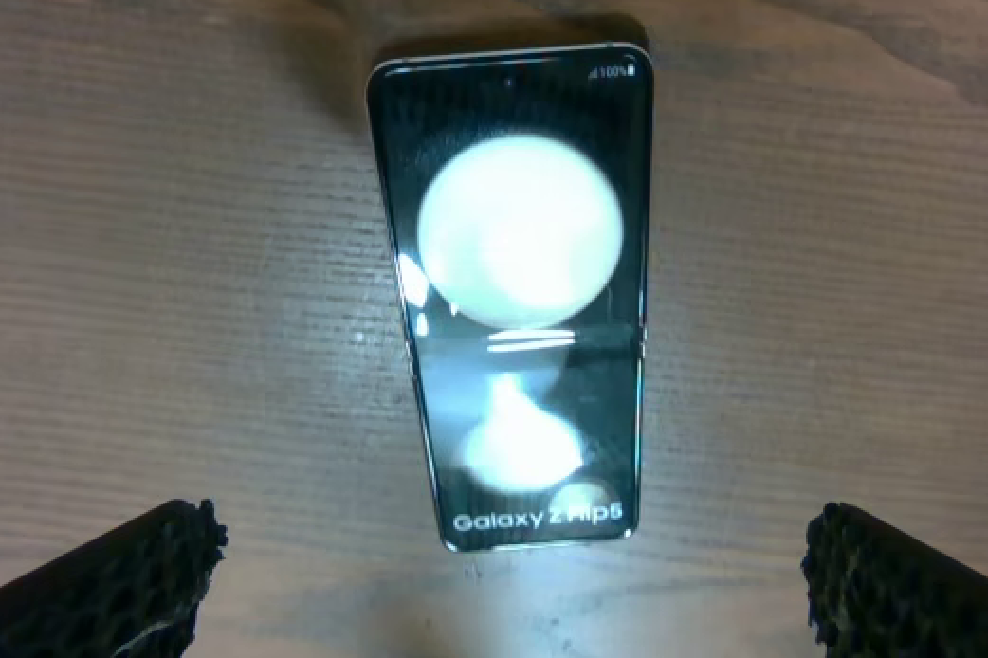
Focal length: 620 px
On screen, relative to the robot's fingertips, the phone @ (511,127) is higher.
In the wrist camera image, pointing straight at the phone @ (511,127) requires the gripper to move up.
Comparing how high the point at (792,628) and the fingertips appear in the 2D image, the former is lower.
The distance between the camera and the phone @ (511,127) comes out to 15.4 cm.
